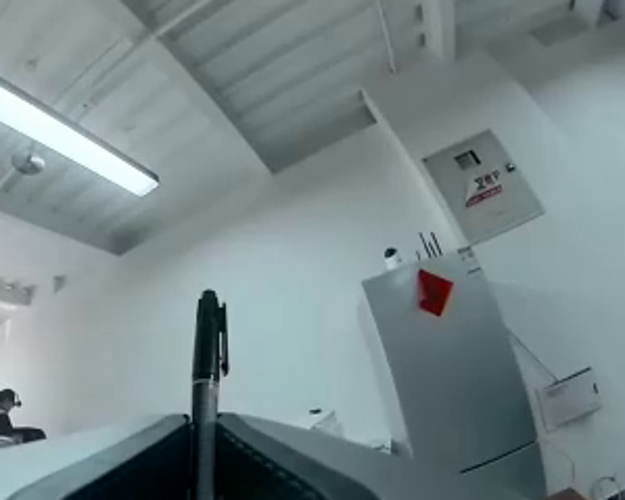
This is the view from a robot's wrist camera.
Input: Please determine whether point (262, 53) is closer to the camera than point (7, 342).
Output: Yes
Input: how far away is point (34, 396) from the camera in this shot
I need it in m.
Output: 2.5
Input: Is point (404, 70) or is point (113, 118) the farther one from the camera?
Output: point (404, 70)
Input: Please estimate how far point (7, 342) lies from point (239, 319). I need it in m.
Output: 3.9
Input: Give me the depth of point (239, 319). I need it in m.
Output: 2.1
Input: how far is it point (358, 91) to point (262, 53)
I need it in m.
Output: 0.8
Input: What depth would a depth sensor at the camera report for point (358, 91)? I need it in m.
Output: 2.2
